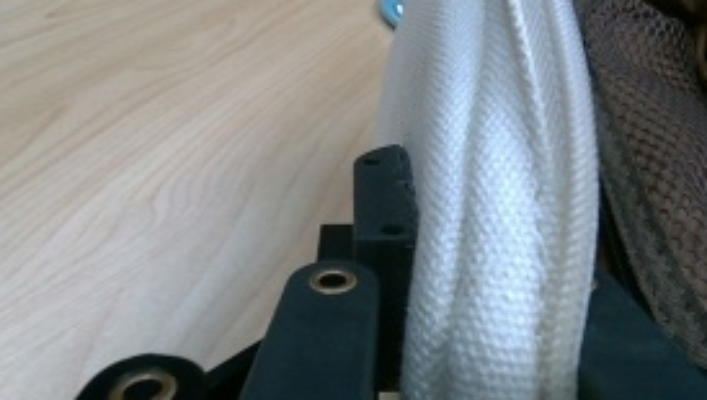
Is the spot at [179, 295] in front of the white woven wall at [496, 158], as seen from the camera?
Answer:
No
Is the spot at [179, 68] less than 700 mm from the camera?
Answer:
Yes
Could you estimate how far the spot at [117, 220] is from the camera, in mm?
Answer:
Approx. 247 mm
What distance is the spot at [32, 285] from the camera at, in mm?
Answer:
Approx. 221 mm
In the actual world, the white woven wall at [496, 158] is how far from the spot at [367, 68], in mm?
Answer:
Approx. 287 mm
